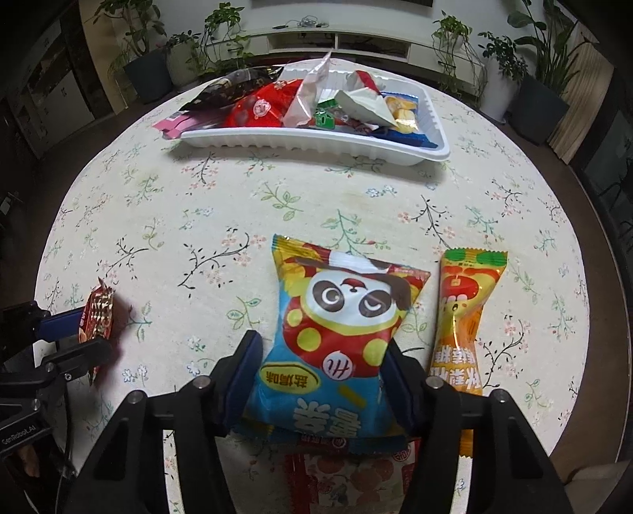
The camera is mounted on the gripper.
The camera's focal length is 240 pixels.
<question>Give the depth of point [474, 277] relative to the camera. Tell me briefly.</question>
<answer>Around 114 mm.</answer>
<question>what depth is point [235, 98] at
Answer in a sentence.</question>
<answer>I'd say 185 mm.</answer>
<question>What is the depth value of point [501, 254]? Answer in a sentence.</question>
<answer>Point [501, 254] sits about 117 mm away.</answer>
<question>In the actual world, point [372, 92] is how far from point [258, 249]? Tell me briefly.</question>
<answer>Around 164 mm.</answer>
